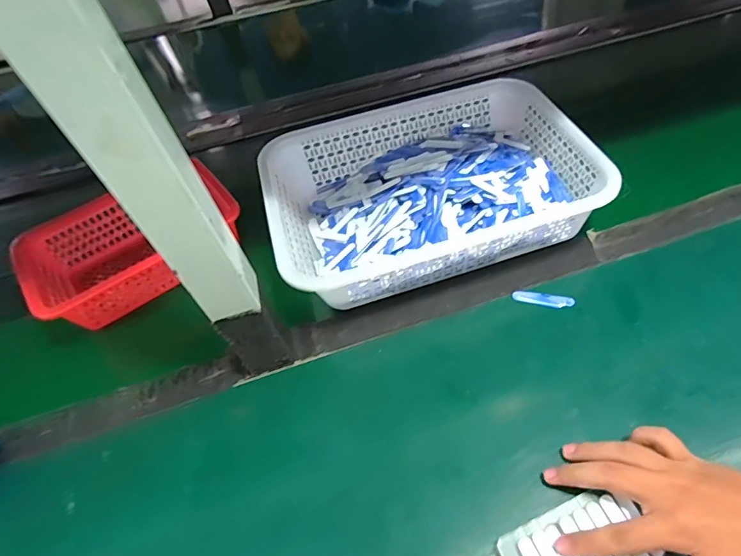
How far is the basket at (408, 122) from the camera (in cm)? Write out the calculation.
Endpoints: (272, 250), (612, 160)
True size: about 41.7 cm
Size in the image = sqrt((612 - 272)^2 + (250 - 160)^2) = 352 px
Focal length: about 460 px
Distance from the camera = focal length * true size / size in the image = 460 * 41.7 / 352 = 54.5 cm
